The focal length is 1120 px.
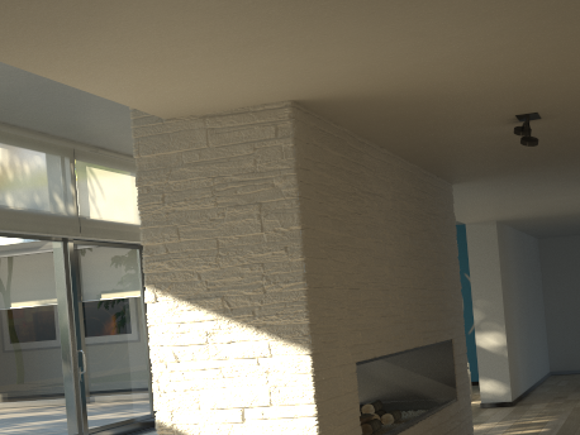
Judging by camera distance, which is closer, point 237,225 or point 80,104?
point 237,225

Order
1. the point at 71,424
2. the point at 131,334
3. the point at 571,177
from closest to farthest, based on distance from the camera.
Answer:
the point at 571,177
the point at 71,424
the point at 131,334

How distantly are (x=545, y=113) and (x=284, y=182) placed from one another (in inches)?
60.0

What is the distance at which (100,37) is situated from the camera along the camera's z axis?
3.27 m

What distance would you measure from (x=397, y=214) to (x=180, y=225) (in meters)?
1.86

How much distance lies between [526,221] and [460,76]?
331 inches

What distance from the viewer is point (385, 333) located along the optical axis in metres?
5.58

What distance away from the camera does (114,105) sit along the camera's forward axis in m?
9.66

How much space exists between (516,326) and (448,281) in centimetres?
543

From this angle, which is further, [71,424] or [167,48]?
[71,424]

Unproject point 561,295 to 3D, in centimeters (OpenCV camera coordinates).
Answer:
(384, 111, 1599)

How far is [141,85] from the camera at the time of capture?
3.94 meters

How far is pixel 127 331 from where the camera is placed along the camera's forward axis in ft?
40.6

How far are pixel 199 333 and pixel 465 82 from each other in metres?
1.44

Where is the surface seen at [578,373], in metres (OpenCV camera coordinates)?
(4.07, 2.22, 15.90)

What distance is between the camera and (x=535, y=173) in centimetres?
779

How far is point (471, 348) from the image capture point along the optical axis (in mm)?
15246

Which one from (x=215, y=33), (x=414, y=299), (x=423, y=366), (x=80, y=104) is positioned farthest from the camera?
(x=80, y=104)

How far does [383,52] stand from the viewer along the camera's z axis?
379 centimetres

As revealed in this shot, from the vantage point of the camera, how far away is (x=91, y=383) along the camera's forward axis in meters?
11.5

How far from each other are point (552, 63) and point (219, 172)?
4.39ft

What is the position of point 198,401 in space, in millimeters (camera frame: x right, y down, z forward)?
(-371, 744, 4486)

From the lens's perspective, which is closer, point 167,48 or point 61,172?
point 167,48
